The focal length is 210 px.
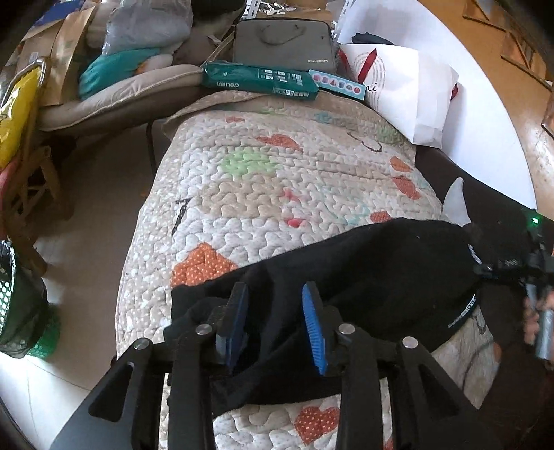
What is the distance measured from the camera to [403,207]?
39.1 centimetres

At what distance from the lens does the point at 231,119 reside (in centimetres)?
43.1

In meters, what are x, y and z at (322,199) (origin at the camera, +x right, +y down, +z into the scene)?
(0.075, -0.053, 0.334)

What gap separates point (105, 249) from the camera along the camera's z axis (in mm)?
495

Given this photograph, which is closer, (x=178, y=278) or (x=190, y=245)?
(x=178, y=278)

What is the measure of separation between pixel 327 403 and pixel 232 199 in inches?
10.32

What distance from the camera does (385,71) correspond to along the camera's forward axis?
1.539ft

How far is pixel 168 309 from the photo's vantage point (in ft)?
0.599

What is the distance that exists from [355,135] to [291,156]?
0.298 metres

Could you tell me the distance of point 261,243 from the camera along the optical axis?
9.66 inches

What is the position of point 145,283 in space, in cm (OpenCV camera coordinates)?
(-14.5, 5.7, 20.1)

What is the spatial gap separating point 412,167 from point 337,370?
2.211 ft

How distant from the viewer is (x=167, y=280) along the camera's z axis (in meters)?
0.201

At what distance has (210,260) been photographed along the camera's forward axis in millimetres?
219

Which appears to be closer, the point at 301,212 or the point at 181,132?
the point at 301,212

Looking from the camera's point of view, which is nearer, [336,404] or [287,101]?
[336,404]

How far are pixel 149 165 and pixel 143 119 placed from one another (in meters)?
0.375

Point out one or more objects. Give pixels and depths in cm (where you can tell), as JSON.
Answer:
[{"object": "grey laptop bag", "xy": [284, 41]}, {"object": "green box", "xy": [260, 81], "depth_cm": 46.2}, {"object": "cushioned chair", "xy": [114, 103], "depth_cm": 32.8}, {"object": "white paper bag", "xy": [409, 90], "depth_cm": 45.3}]
